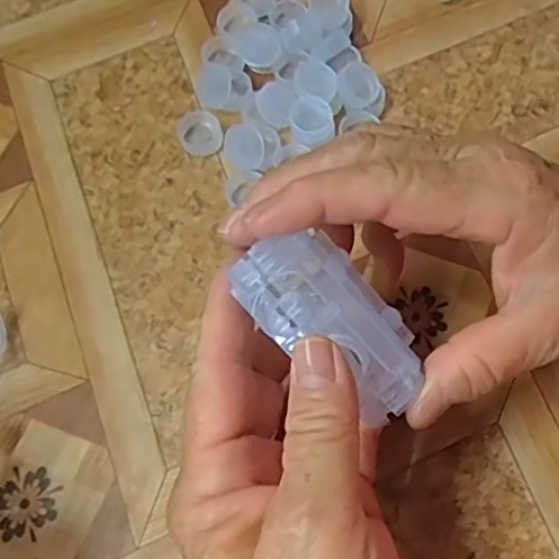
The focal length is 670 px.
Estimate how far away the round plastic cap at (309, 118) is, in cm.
31.8
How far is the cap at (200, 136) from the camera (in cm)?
32.3
